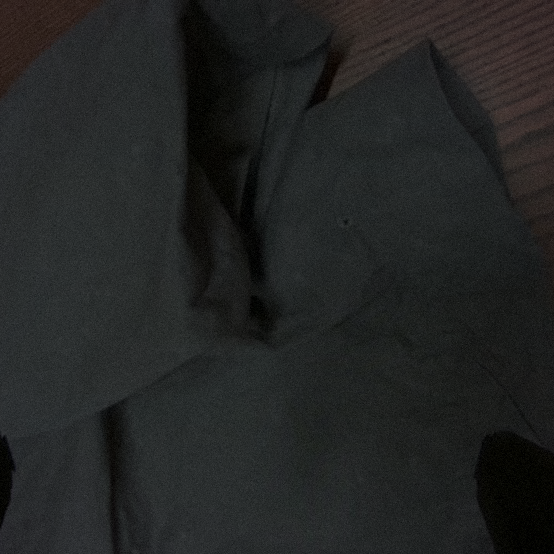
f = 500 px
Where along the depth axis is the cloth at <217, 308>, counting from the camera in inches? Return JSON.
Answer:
{"value_in": 7.9}
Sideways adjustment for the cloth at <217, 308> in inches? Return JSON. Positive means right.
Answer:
{"right_in": -0.4}
